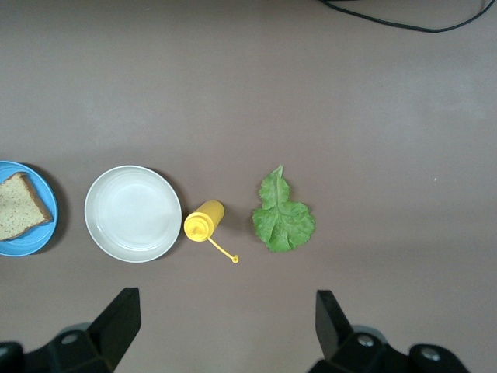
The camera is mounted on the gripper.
How far ahead along the tool axis is the lettuce leaf near <283, 217> from the TCP? (in centimetres) Digits only.

42.2

The lettuce leaf near <283, 217>, relative to the gripper: left side or right side?

right

